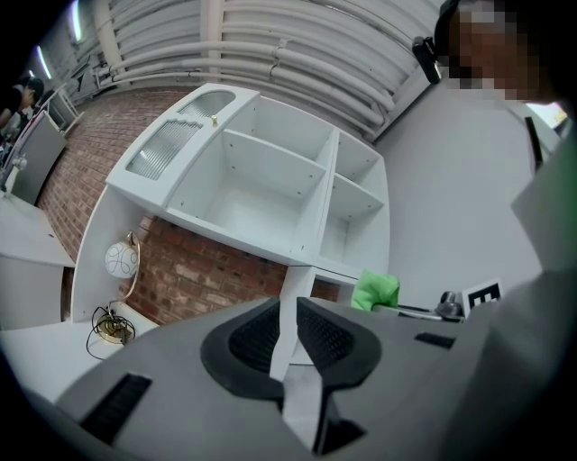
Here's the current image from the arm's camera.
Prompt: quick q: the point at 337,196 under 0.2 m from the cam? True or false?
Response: False.

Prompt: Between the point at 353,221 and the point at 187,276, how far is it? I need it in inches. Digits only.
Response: 33.1

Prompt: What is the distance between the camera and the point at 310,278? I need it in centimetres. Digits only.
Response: 33.4

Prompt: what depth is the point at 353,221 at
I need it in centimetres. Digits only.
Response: 66.6

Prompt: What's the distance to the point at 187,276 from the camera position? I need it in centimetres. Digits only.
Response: 50.1

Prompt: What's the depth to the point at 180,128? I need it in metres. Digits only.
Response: 0.328

